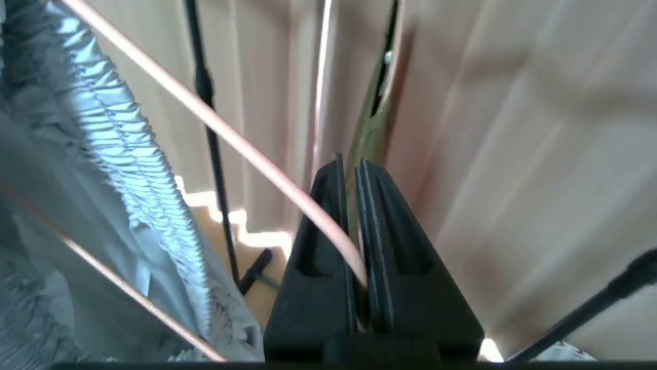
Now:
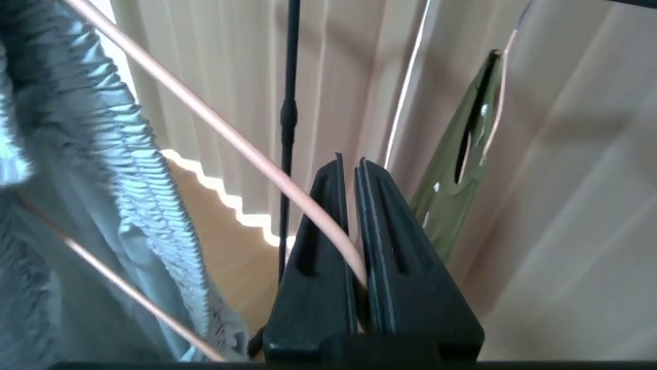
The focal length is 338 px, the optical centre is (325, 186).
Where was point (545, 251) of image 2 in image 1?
[475, 186]
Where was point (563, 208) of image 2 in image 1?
[485, 143]
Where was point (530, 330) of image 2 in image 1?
[471, 259]
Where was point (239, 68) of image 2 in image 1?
[148, 38]
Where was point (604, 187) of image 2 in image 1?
[518, 119]
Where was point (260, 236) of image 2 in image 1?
[209, 214]
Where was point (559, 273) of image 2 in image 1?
[490, 204]
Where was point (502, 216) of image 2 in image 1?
[434, 159]
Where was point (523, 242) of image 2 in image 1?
[455, 180]
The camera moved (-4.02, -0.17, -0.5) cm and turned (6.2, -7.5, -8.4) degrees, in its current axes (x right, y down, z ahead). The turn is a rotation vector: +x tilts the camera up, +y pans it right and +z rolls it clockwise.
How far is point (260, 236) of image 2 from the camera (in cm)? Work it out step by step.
In image 1: (209, 214)
Lens distortion: small
Corrected for the turn = (209, 214) rotated by (-6.2, 7.5, 8.4) degrees = (250, 236)
Disparity in x = 250 - 260 = -10 px
Pixels from centre = 250 - 325 = -75 px
Depth = (focal length * move right - pixels from centre * move ahead) / disparity = (338 * (-4.02) - (-75) * (-0.5)) / (-10) = (-1358.76 - 37.5) / (-10) = -1396.26 / (-10) = 139.6 cm
